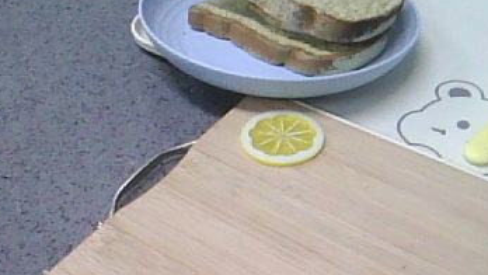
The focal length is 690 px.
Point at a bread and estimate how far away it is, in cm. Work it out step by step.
Position in the image: (225, 16)
Endpoints: (190, 11), (368, 60)
Span in the image = sqrt((368 - 190)^2 + (60 - 11)^2) = 185 px
Physical span ≈ 15.3 cm
Depth = focal length * physical span / span in the image = 690 * 15.3 / 185 = 57.1 cm
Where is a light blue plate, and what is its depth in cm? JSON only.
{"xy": [212, 59], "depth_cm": 55.4}
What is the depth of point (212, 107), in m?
0.544
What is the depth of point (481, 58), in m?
0.564
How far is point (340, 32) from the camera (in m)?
0.505
